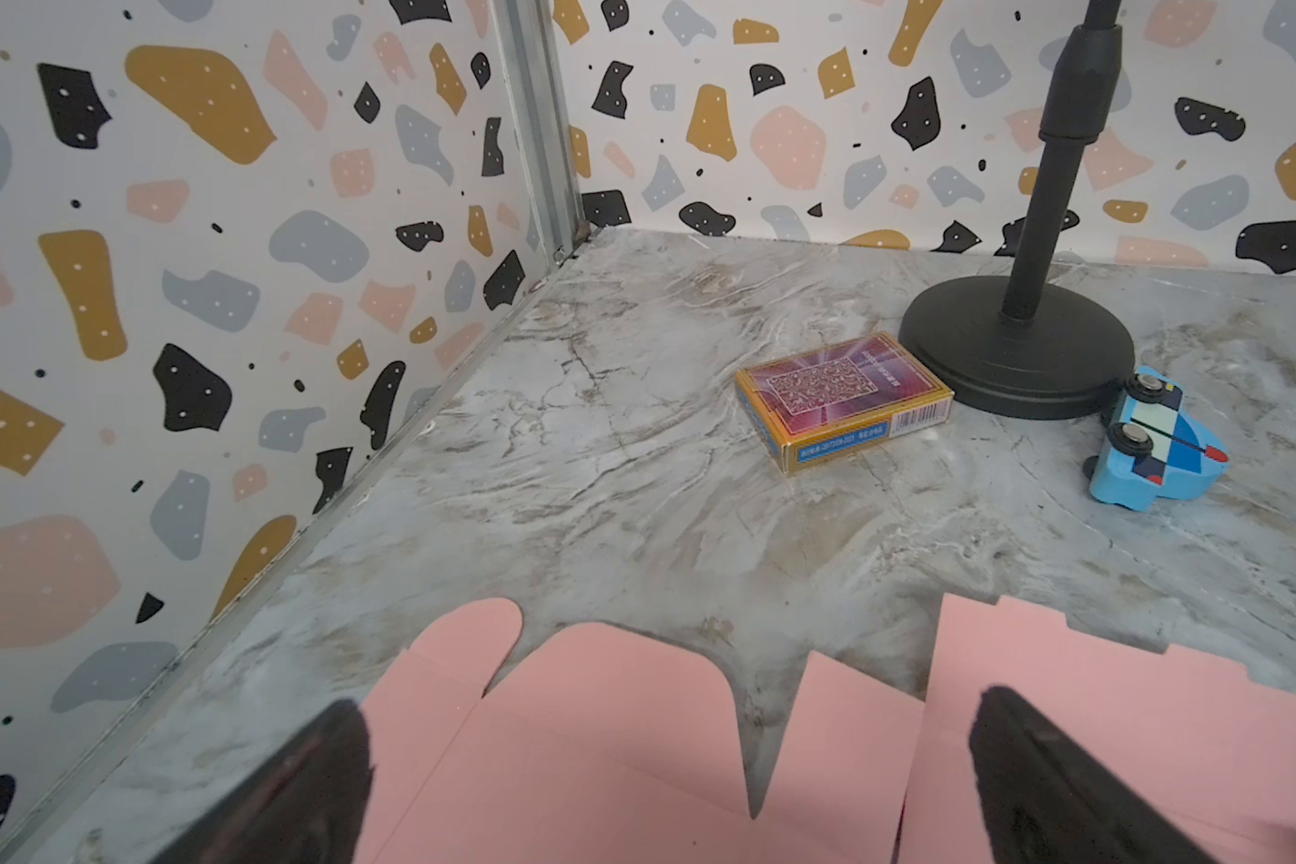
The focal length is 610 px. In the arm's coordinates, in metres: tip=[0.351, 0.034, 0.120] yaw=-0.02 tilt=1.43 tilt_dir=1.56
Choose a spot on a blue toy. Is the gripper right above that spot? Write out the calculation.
Blue toy: at (1161, 454)
Where the gripper would land: below the picture
Error right in the picture ≈ 0.200 m
Error up in the picture ≈ 0.142 m
Picture right, in the arm's axes = (cos(yaw), sin(yaw)) = (cos(-0.02), sin(-0.02)) = (1.000, -0.020)
Picture up, in the arm's axes = (-sin(yaw), cos(yaw)) = (0.020, 1.000)
Move = error right × picture right + error up × picture up = 0.200 × (1.000, -0.020) + 0.142 × (0.020, 1.000) = (0.203, 0.138) m
Target = tip + move = (0.351, 0.034) + (0.203, 0.138) = (0.554, 0.172) m
Distance to move = √(0.203² + 0.138²) = 0.245 m
Lined up (within 0.02 m)? 0.245 ≥ 0.02, so no
